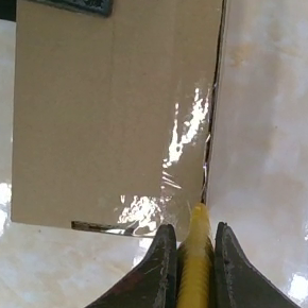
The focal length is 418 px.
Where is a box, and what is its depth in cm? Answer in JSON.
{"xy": [120, 78], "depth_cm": 19.0}
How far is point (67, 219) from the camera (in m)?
0.21
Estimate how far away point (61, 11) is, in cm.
18.4
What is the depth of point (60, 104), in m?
0.19
